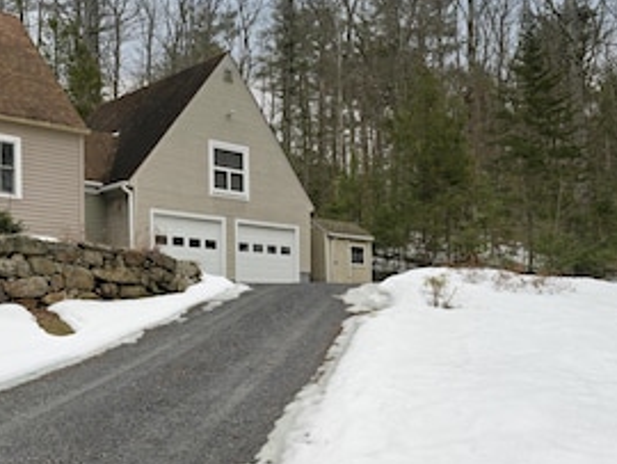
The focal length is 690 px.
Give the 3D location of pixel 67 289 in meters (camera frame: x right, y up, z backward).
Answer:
(-3.50, -0.83, -9.46)

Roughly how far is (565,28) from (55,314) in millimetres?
20118

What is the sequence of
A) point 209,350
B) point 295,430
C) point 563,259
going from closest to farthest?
point 295,430 < point 209,350 < point 563,259

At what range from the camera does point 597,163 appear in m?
22.4

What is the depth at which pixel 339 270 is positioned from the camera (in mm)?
20110

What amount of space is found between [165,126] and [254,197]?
3.15 metres

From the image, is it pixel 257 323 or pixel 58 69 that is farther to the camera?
pixel 58 69

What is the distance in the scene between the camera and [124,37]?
25.1 m

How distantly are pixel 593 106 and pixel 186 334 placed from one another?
19.0m

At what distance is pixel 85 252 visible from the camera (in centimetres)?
979

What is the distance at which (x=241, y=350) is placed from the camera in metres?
7.47

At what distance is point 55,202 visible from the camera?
1347cm

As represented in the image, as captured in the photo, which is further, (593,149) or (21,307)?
(593,149)

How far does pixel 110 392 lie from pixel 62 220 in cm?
867

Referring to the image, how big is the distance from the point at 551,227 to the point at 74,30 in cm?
1585

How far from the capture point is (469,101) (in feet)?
79.9

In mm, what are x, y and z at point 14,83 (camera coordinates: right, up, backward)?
(-6114, 3114, -13437)

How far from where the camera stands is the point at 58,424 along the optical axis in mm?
4877

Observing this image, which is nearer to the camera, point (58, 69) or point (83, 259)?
point (83, 259)

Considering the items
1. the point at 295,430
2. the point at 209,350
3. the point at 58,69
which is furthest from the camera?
the point at 58,69

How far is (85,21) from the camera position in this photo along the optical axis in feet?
74.1

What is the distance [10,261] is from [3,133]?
4.87m

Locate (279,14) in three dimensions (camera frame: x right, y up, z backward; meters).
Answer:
(-1.20, 7.69, -24.86)
